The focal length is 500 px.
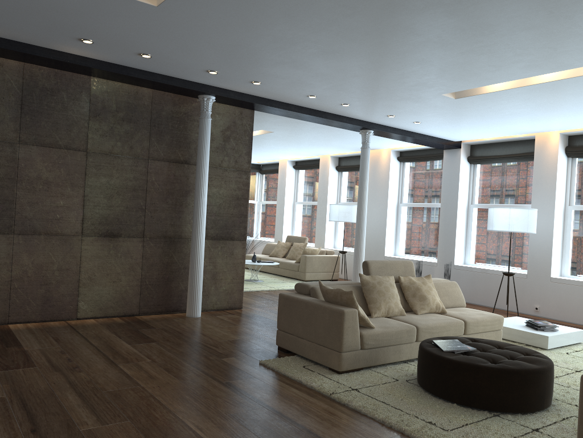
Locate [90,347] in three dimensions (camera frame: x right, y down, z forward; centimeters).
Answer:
(-194, 124, 489)

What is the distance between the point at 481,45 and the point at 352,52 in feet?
3.85

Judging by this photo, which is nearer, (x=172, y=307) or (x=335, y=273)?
(x=172, y=307)

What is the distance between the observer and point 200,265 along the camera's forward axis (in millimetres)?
6603

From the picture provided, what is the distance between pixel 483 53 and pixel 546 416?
315 cm

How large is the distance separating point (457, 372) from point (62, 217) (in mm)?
4581

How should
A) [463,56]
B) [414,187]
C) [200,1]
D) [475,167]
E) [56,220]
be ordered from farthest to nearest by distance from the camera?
1. [414,187]
2. [475,167]
3. [56,220]
4. [463,56]
5. [200,1]

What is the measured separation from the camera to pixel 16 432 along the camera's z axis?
9.76ft

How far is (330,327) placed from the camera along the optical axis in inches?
178

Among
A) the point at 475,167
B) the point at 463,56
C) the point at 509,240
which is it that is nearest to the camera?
the point at 463,56

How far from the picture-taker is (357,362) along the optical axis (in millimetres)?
4523

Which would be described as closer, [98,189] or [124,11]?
[124,11]

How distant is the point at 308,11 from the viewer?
13.1ft

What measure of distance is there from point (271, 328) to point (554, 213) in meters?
5.10

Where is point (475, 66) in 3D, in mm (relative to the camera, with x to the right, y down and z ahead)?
(1848, -1533, 5082)

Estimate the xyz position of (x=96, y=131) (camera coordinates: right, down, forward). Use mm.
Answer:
(-2344, -1050, 6069)

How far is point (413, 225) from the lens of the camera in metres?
10.9

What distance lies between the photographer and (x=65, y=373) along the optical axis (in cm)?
407

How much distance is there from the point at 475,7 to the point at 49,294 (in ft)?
17.2

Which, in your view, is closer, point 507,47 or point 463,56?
point 507,47

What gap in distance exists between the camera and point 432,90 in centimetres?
606

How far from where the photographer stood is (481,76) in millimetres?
5391

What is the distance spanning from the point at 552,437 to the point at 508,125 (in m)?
5.53
